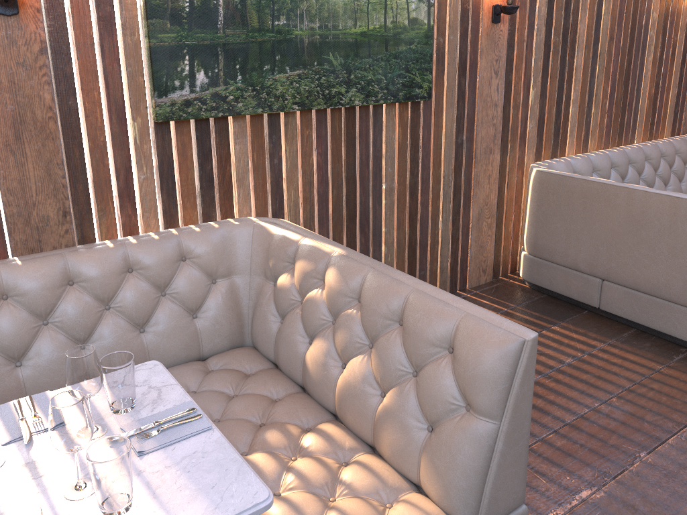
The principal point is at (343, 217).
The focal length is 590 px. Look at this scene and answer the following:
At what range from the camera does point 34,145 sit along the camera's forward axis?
2417 mm

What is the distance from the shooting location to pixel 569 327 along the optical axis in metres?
3.61

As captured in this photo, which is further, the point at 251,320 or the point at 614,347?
the point at 614,347

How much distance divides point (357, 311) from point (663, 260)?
2086 millimetres

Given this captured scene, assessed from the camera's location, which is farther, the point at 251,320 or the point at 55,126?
the point at 251,320

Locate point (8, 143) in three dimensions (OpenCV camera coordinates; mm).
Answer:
(-1334, -293, 2363)

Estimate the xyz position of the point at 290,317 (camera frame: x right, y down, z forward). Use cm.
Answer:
(-23, 43, 254)

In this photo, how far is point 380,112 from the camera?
3.41 meters

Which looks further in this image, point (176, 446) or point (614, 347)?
point (614, 347)

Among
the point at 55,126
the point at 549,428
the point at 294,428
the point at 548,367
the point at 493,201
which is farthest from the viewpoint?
the point at 493,201

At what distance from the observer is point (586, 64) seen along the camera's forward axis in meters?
4.43

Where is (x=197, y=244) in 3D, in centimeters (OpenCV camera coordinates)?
(-67, 12, 271)

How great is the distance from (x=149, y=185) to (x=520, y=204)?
2713 mm

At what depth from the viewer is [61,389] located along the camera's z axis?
1.80m

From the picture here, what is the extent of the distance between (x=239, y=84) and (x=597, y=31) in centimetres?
297

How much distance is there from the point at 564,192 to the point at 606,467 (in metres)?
1.85

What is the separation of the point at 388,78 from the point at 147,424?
2293mm

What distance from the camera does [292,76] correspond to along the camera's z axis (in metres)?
2.96

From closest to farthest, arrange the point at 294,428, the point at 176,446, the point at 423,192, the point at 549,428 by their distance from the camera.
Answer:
1. the point at 176,446
2. the point at 294,428
3. the point at 549,428
4. the point at 423,192

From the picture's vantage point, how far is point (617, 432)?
2633 mm

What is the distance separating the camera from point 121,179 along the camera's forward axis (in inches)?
104

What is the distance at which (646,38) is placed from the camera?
4.81 metres

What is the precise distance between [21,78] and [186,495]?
5.85ft
